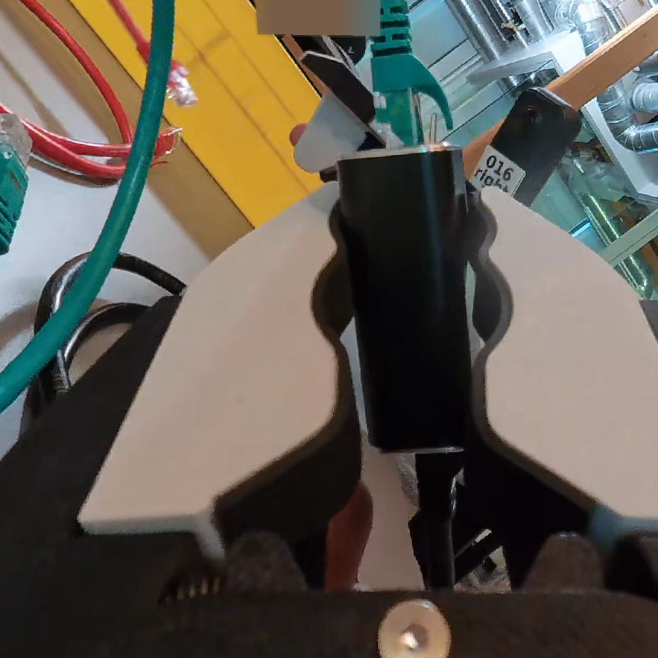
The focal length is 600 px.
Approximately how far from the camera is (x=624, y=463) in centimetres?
6.7

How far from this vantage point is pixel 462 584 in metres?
0.45

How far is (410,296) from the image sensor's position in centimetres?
11.4

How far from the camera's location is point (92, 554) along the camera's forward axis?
0.07 meters

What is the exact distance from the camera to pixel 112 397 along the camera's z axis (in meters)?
0.09

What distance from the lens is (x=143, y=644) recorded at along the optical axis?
0.190ft

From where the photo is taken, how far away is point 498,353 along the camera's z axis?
8.2cm

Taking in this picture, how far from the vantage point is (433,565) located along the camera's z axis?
0.13 metres

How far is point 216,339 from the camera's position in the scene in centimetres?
9.1
